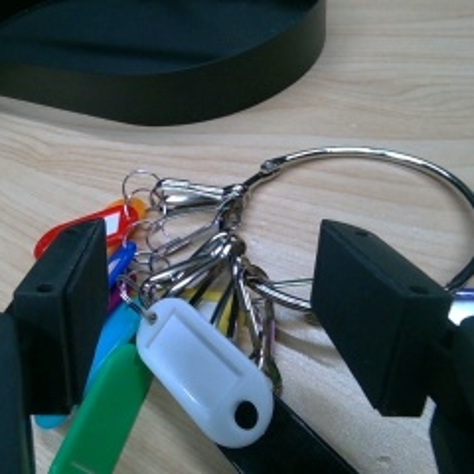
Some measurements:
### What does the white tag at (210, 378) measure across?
Approximately 20 millimeters.

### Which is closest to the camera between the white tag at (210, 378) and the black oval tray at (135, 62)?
The white tag.

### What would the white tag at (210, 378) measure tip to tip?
Approximately 41 millimeters.

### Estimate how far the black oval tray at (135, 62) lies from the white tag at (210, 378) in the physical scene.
Approximately 227 millimeters.

